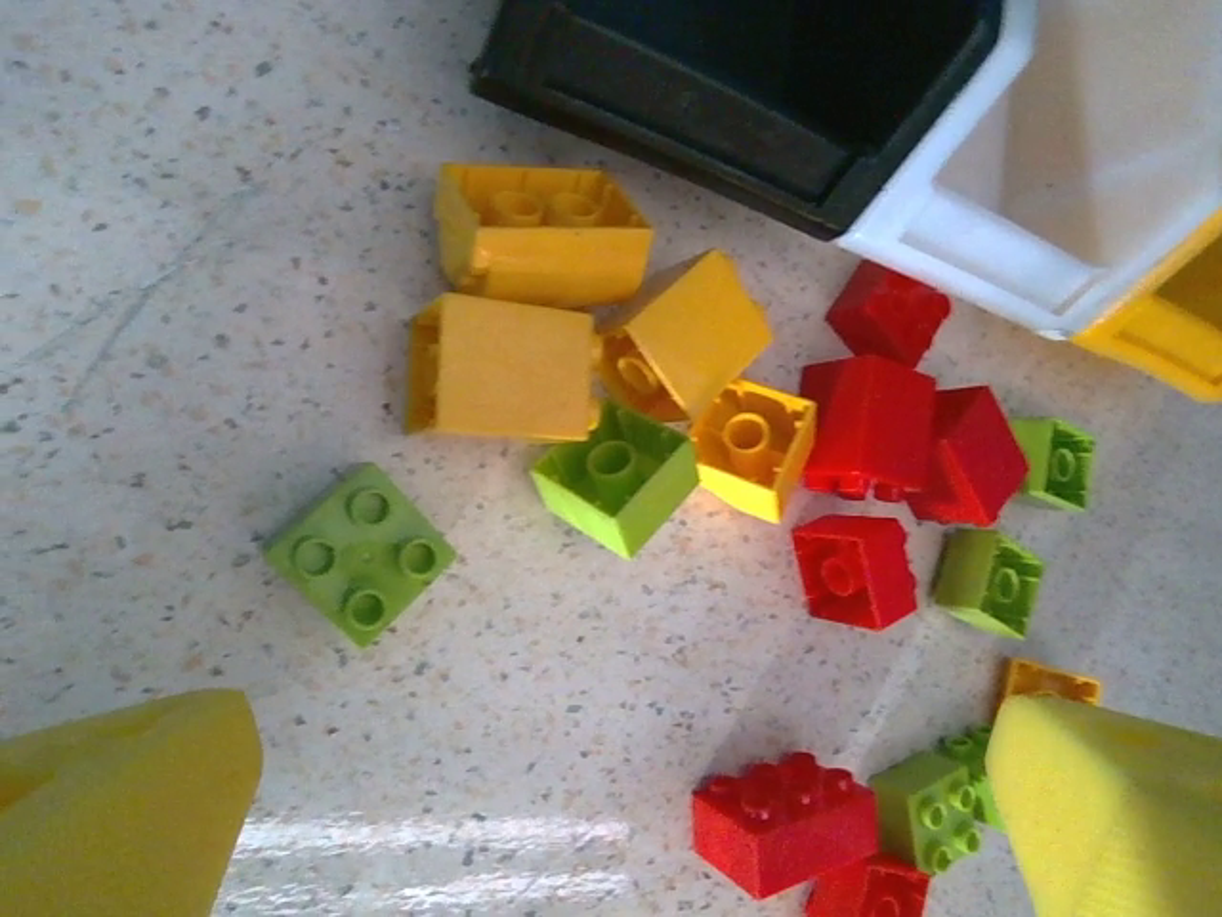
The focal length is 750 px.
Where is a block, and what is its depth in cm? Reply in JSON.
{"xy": [363, 553], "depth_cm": 17.0}
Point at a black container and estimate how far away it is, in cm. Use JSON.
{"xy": [697, 65], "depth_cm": 18.7}
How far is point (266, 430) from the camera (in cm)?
17.9
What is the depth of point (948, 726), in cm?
29.2
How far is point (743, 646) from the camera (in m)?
0.24
